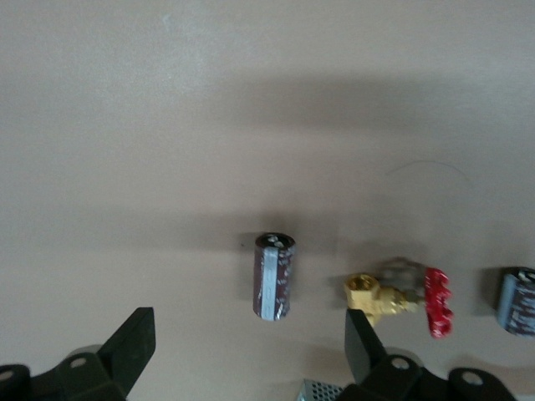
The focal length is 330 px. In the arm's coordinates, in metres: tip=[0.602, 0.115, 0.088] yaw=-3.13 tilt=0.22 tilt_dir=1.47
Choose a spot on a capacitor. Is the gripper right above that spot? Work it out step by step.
Capacitor: pixel (273, 246)
Going straight down, the gripper lands at: (258, 258)
Offset right in the picture ≈ 0.012 m
Offset up in the picture ≈ 0.008 m
Picture right, in the arm's axes = (cos(yaw), sin(yaw)) = (cos(-3.13), sin(-3.13)) = (-1.000, -0.012)
Picture up, in the arm's axes = (-sin(yaw), cos(yaw)) = (0.012, -1.000)
Move = offset right * picture right + offset up * picture up = 0.012 * (-1.000, -0.012) + 0.008 * (0.012, -1.000) = (-0.012, -0.008) m
Target = tip + move = (0.602, 0.115) + (-0.012, -0.008) = (0.590, 0.107) m
Length of the move = sqrt((-0.012)^2 + (-0.008)^2) = 0.014 m
Lined up (within 0.02 m)? 0.014 < 0.02, so yes
